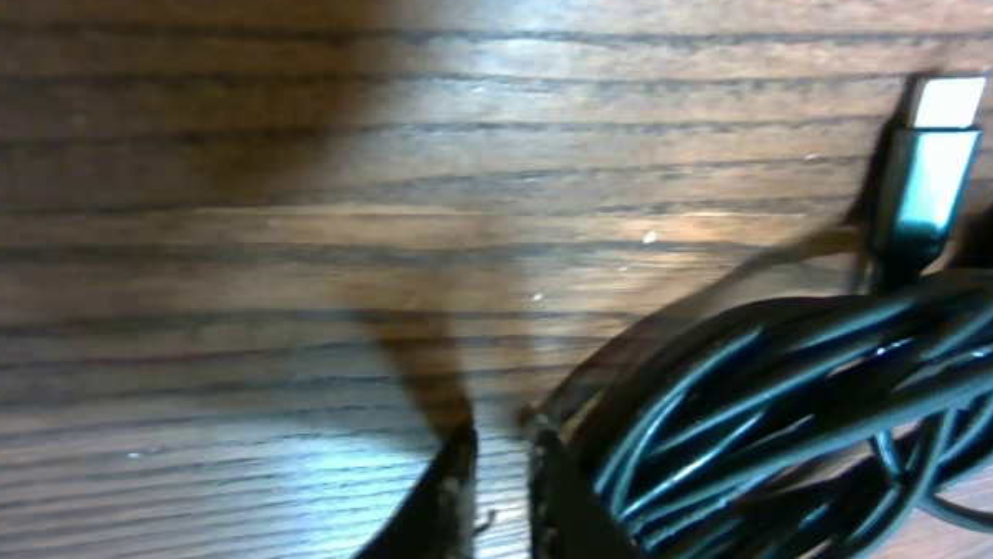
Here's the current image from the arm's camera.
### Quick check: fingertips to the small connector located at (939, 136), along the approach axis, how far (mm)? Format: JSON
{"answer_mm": 15}

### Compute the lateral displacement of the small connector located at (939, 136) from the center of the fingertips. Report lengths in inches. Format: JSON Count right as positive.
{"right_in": 2.7}

